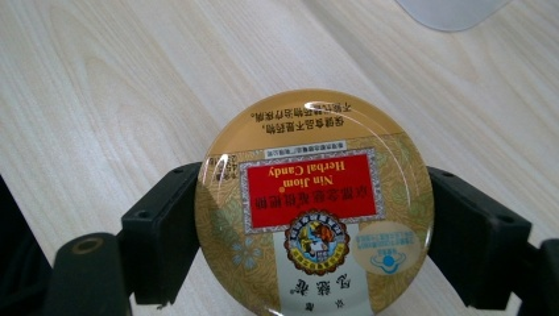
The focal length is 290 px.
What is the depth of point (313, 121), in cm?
8.0
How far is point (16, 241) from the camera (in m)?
0.193
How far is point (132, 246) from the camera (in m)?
0.064
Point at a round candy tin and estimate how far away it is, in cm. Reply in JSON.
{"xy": [315, 194], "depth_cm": 7.7}
